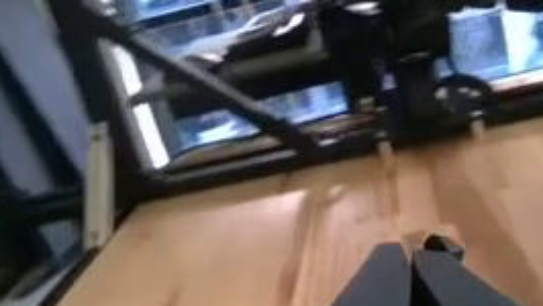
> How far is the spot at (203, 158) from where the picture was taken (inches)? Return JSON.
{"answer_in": 33.5}
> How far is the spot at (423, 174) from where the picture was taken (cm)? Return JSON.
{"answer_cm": 65.8}
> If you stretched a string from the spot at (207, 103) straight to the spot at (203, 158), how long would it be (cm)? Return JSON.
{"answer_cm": 7.2}
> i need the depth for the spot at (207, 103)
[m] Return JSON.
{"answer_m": 0.827}
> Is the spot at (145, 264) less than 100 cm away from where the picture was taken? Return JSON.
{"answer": true}
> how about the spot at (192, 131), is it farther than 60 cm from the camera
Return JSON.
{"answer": true}
